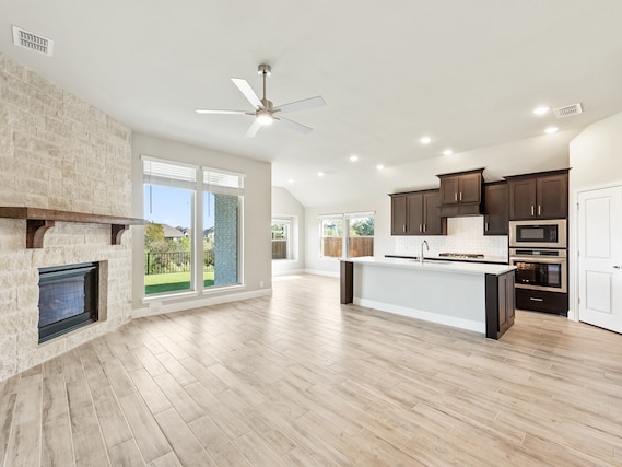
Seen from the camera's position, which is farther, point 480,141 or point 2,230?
point 480,141

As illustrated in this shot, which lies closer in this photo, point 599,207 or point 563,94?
point 563,94

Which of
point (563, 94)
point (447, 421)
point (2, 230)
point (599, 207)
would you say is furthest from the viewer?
point (599, 207)

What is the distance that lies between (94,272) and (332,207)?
23.8ft

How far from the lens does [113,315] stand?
4.18m

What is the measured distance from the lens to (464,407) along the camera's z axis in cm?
232

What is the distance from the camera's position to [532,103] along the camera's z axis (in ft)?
12.0

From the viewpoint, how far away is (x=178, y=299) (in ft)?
16.9

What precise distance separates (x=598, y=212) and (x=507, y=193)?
61.8 inches

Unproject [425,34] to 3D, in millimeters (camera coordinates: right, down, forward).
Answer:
(966, -1677, 2409)

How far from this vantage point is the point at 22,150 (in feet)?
9.67

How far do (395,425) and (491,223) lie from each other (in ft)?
17.6

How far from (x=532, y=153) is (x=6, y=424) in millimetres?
7622

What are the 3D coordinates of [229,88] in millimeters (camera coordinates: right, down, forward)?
(-948, -1676, 3270)

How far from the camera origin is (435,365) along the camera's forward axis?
10.0 ft

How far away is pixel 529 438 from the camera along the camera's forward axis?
1.97 metres

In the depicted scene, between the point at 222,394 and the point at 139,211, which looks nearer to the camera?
the point at 222,394

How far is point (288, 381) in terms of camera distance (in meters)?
2.72

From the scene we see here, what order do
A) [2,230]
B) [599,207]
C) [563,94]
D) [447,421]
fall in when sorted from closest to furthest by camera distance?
[447,421], [2,230], [563,94], [599,207]

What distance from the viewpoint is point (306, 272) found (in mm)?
10670

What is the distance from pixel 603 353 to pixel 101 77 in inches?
258

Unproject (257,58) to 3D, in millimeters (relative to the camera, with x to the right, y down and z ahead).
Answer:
(-517, -1680, 2727)

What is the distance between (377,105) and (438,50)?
1163mm
